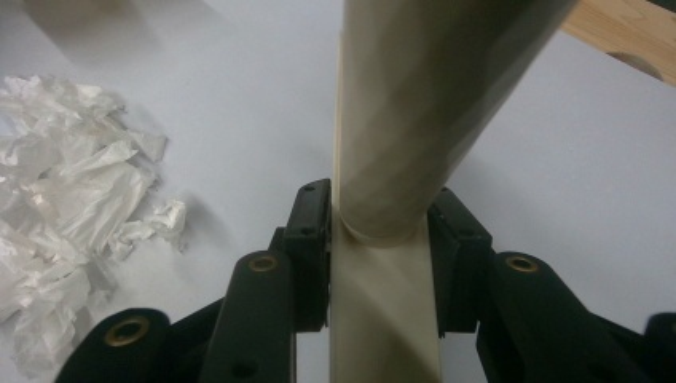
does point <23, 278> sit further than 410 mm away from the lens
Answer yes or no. no
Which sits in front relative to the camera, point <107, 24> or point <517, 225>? point <517, 225>
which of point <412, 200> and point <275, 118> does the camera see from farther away point <275, 118>
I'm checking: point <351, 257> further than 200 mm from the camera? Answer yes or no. no
